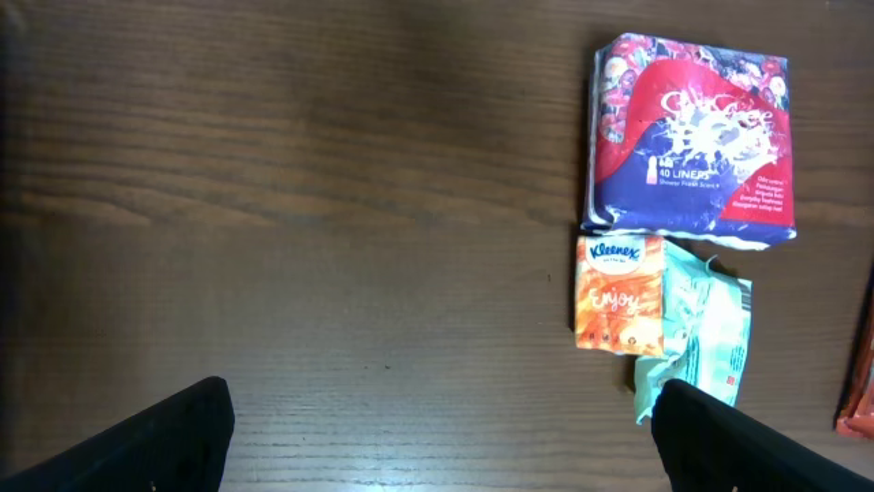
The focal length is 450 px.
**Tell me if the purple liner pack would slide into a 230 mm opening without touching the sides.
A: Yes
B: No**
A

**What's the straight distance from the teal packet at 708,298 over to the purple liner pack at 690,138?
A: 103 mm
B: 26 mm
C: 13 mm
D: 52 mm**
A

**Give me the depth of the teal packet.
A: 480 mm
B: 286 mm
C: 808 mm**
B

